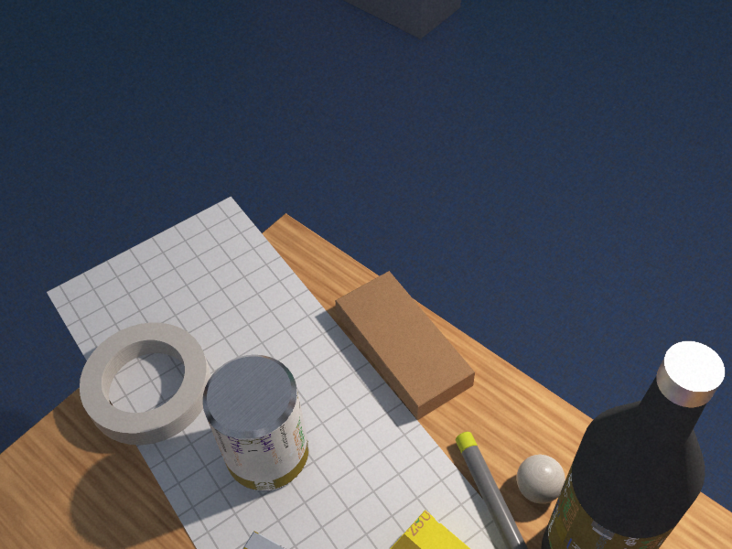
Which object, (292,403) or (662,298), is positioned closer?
(292,403)

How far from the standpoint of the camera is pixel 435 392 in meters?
0.73

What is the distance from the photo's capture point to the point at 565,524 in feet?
1.90

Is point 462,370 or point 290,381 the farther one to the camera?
point 462,370

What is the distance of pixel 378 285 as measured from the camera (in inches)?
31.57

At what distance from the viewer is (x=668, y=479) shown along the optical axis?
0.48 meters

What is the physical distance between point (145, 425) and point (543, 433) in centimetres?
35.0

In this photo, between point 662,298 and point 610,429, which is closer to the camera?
point 610,429

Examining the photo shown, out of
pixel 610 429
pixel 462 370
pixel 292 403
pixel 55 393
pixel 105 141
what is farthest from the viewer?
pixel 105 141

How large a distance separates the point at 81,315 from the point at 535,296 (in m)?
0.99

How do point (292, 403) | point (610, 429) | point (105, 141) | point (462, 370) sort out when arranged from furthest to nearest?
point (105, 141), point (462, 370), point (292, 403), point (610, 429)

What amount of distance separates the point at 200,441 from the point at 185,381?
56 mm

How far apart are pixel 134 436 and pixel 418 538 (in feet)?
0.87

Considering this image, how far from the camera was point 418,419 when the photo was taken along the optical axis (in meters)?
0.74

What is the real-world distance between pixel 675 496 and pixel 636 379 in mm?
1040

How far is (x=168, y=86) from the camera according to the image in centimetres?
200.5

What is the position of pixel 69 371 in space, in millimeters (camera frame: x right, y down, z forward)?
(-551, 181, 1533)

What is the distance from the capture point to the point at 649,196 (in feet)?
5.71

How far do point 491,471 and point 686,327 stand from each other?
3.179 feet

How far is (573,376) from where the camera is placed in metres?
1.49

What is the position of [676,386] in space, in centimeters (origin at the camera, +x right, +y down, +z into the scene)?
(15.9, 5.7, 42.1)

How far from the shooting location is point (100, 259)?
1691 millimetres

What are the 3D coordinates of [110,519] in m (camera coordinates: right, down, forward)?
(-0.217, 0.208, 0.699)
